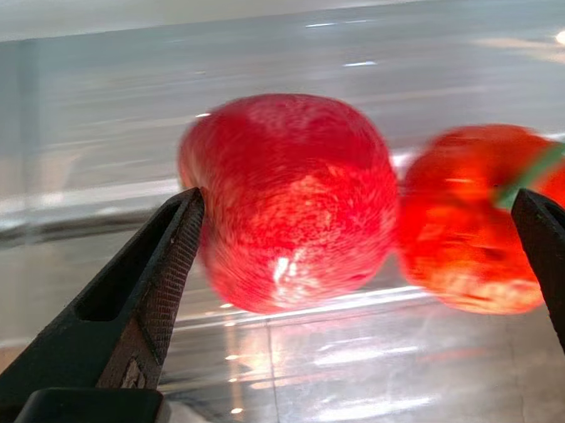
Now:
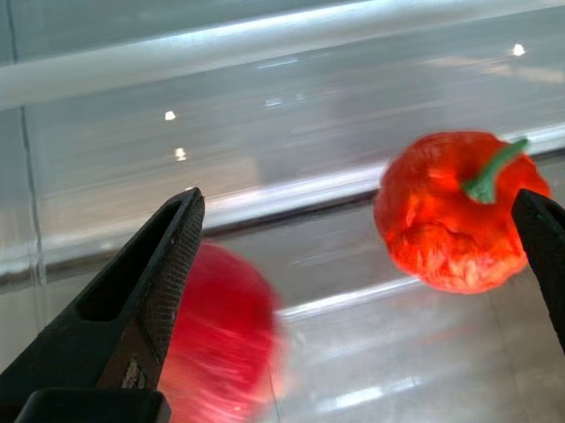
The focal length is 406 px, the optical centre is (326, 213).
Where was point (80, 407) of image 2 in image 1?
on the gripper
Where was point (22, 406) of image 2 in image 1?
on the gripper
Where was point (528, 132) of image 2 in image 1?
out of view
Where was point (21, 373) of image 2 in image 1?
on the gripper
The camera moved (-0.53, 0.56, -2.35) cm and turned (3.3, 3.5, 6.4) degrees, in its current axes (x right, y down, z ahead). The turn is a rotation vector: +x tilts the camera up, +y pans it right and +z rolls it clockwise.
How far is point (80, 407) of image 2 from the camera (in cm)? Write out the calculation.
In image 1: it moves with the camera, so can't triangulate
Depth ≈ 5.9 cm
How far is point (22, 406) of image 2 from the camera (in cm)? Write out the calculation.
In image 1: it moves with the camera, so can't triangulate
Depth ≈ 6.0 cm
